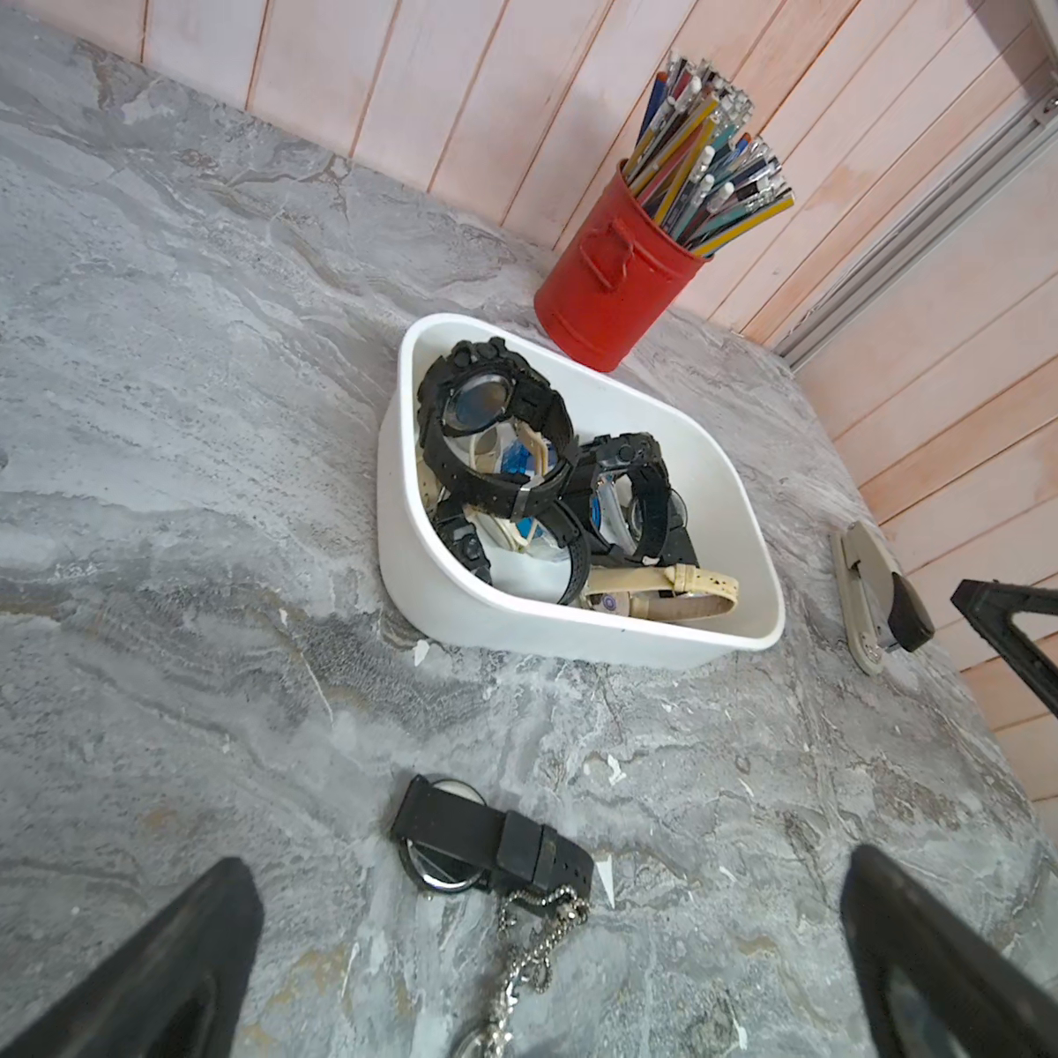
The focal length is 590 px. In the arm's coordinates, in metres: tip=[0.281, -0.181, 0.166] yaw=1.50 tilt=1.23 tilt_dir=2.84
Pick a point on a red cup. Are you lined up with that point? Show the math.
Red cup: at (620, 273)
Spot straight below the gripper: (298, 972)
Error right in the image ~ 0.102 m
Error up in the image ~ 0.386 m
Image right, in the arm's axes = (cos(yaw), sin(yaw)) = (cos(1.50), sin(1.50)) = (0.071, 0.997)
Image up, in the arm's axes = (-sin(yaw), cos(yaw)) = (-0.997, 0.071)
Move = error right * image right + error up * image up = 0.102 * (0.071, 0.997) + 0.386 * (-0.997, 0.071) = (-0.378, 0.129) m
Goal = tip + move = (0.281, -0.181) + (-0.378, 0.129) = (-0.097, -0.052) m
Distance to move = sqrt((-0.378)**2 + 0.129**2) = 0.399 m
Lined up (within 0.02 m)? 0.399 >= 0.02, so no
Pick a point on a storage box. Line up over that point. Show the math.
Storage box: at (461, 611)
Spot straight below the gripper: (298, 972)
Error right in the image ~ 0.024 m
Error up in the image ~ 0.114 m
Image right, in the arm's axes = (cos(yaw), sin(yaw)) = (cos(1.50), sin(1.50)) = (0.071, 0.997)
Image up, in the arm's axes = (-sin(yaw), cos(yaw)) = (-0.997, 0.071)
Move = error right * image right + error up * image up = 0.024 * (0.071, 0.997) + 0.114 * (-0.997, 0.071) = (-0.112, 0.032) m
Goal = tip + move = (0.281, -0.181) + (-0.112, 0.032) = (0.169, -0.149) m
Distance to move = sqrt((-0.112)**2 + 0.032**2) = 0.116 m
Lined up already (within 0.02 m)? 0.116 >= 0.02, so no
